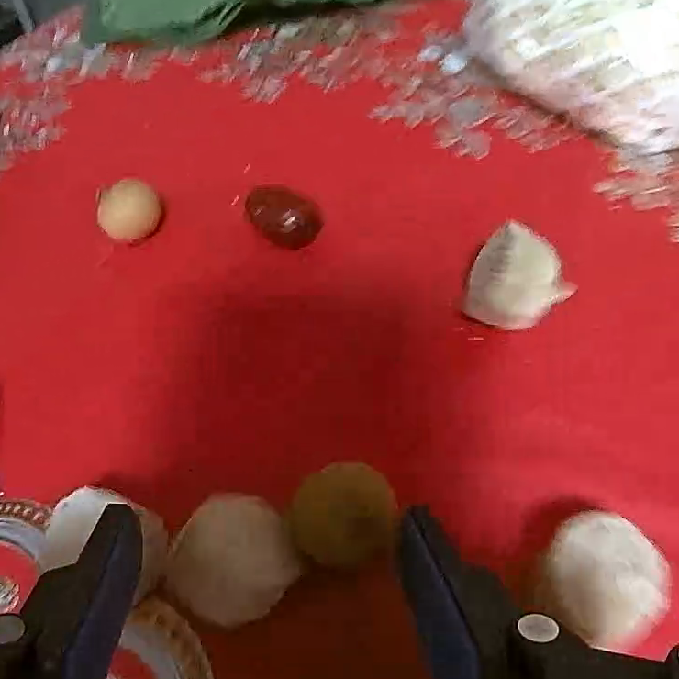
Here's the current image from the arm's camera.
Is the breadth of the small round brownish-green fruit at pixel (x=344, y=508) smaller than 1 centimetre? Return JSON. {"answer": false}
